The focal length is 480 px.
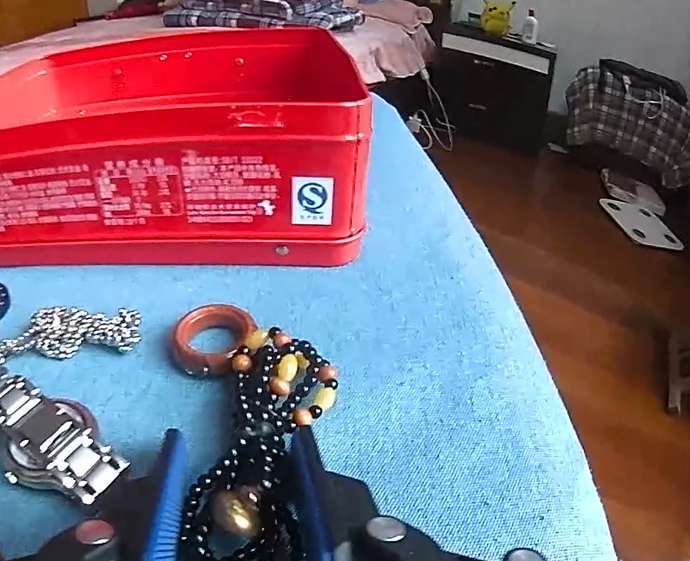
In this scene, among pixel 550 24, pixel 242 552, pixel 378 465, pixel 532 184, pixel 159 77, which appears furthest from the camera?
pixel 550 24

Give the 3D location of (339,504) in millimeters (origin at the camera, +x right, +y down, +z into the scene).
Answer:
(0, 42, 83)

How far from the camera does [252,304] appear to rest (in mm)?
173

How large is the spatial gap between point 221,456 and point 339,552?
2.36 inches

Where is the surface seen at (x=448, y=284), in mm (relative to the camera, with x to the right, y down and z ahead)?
(43, 1, 194)

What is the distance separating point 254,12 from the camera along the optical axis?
1242 mm

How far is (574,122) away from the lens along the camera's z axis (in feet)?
5.94

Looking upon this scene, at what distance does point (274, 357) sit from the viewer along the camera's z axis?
0.14m

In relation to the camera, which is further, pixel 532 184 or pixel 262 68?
pixel 532 184

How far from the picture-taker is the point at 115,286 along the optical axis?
17.4cm

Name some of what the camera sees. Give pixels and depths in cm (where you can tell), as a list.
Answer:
- coiled black bead necklace [246,536]
- open red tin [122,182]: 16.2 cm
- silver chain [76,332]
- red-brown ring [211,340]

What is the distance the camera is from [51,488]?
3.98 inches

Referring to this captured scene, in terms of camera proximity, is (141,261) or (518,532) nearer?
(518,532)

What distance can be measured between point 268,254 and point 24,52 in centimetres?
167.9

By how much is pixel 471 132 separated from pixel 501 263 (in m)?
0.95

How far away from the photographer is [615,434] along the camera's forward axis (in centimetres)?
78.0

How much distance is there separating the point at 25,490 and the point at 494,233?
4.409 feet

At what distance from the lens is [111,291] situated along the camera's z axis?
6.71 inches
